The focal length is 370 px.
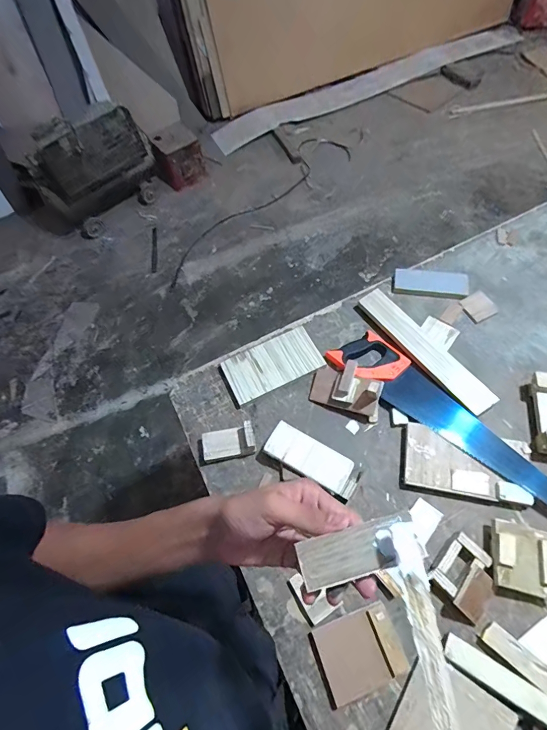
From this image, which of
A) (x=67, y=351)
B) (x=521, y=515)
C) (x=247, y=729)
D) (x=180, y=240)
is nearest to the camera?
(x=247, y=729)

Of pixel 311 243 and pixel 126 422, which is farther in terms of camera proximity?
pixel 311 243

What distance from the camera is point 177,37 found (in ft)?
6.693

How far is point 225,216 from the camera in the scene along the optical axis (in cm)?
238.5

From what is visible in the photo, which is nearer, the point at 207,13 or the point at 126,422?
the point at 126,422

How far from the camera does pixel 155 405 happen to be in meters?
1.808

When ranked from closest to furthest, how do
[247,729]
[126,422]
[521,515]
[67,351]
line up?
[247,729] → [521,515] → [126,422] → [67,351]

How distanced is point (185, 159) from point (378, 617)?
8.695ft

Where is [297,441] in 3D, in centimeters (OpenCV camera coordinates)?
(4.7, 15.1, 73.9)

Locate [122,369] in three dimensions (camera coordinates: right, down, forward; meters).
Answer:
(-0.782, 0.025, 1.936)

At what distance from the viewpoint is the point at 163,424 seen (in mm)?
1784

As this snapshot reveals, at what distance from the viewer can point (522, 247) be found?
37.74 inches

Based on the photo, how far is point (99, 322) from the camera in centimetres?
211.5

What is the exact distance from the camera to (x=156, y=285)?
7.294 ft

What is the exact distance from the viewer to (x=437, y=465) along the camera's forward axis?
701 mm

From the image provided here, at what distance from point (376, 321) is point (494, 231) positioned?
444mm

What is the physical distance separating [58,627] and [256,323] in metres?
1.816

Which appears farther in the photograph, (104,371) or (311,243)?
(311,243)

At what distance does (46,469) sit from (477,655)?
1808 mm

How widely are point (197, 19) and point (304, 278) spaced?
1.551m

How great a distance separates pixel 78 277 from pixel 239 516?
2.456 m

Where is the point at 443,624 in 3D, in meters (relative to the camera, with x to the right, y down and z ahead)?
(0.274, 0.416, 0.602)

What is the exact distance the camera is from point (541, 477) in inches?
27.17
